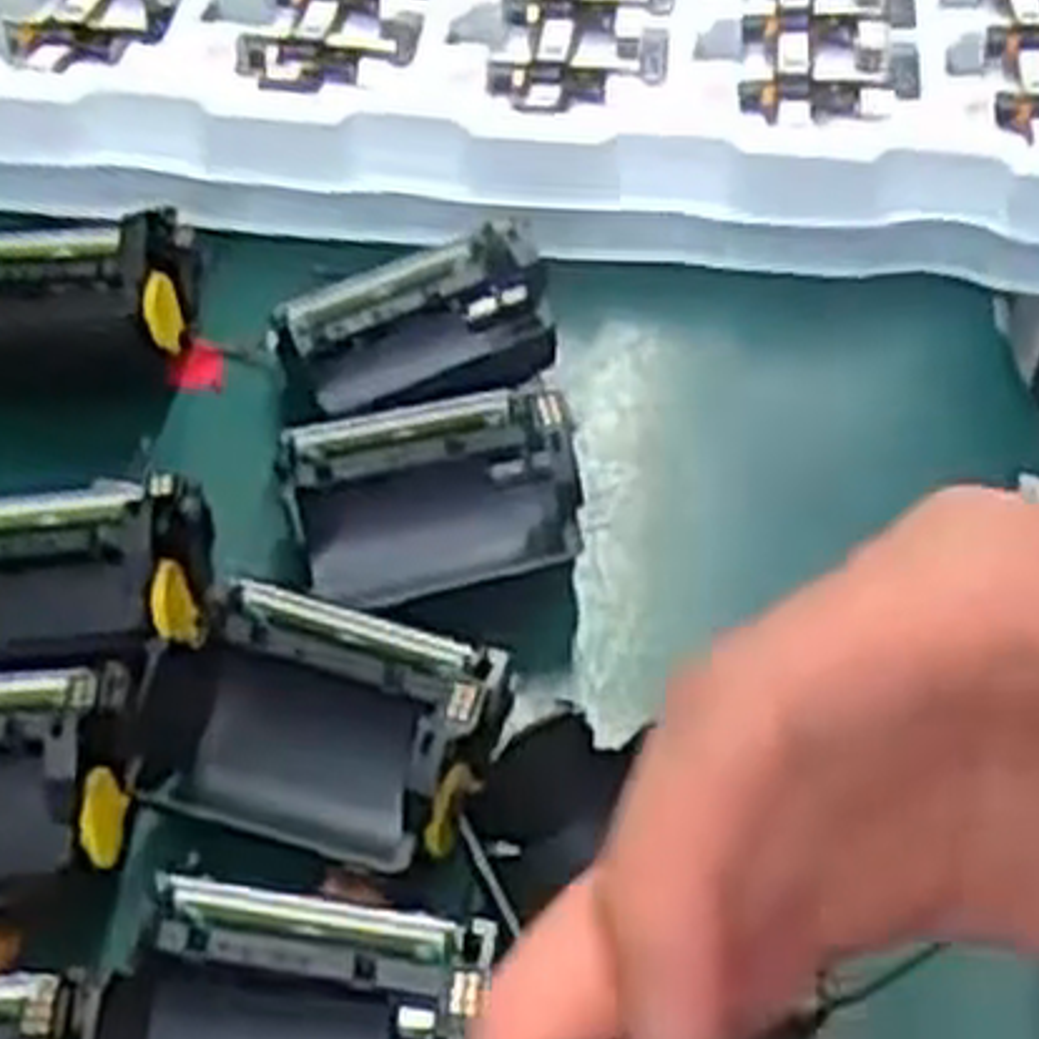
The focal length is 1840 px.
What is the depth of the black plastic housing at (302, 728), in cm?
39.7
